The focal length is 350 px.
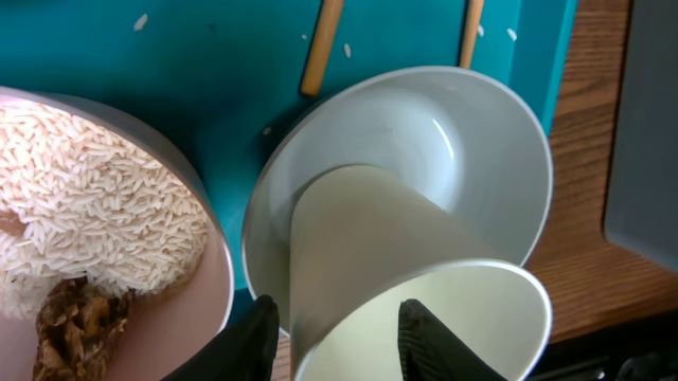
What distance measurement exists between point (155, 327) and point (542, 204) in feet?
0.535

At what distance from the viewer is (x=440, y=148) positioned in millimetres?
160

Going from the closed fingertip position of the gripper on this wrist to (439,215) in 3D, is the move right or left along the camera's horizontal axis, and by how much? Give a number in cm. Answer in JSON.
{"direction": "right", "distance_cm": 3.2}

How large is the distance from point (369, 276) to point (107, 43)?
11.8 centimetres

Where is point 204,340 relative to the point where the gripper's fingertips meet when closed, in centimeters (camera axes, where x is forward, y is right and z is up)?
(2.4, -4.6, -1.8)

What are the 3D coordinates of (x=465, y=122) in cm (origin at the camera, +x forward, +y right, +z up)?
(14.2, 5.2, 2.9)

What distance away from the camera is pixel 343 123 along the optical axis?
0.465 feet

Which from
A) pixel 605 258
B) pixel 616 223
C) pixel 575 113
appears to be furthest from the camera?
pixel 605 258

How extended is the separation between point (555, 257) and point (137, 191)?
24.3cm

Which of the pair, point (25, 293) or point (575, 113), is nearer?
point (25, 293)

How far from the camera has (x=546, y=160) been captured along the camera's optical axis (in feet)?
0.417

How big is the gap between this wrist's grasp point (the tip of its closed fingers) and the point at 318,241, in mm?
23

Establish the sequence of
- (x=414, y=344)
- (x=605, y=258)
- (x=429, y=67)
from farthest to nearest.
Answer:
1. (x=605, y=258)
2. (x=429, y=67)
3. (x=414, y=344)

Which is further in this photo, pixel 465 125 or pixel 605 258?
pixel 605 258

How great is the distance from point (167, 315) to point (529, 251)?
0.497 feet

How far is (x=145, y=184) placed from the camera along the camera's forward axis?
5.12 inches

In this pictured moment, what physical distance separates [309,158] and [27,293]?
0.398 ft

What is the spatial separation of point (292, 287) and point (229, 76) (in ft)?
0.268

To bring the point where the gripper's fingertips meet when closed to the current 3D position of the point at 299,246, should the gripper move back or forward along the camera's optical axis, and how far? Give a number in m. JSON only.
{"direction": "forward", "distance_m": 0.024}

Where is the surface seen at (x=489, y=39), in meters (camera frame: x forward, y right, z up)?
(0.151, 0.066, 0.067)

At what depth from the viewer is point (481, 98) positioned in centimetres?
12.1

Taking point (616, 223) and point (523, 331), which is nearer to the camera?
point (523, 331)

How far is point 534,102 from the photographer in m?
0.159

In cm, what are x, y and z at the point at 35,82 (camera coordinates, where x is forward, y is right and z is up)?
(11.6, -10.4, 3.8)

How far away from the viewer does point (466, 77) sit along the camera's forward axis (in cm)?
10.6

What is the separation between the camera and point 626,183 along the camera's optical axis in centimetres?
19.7

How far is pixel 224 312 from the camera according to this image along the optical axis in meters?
0.117
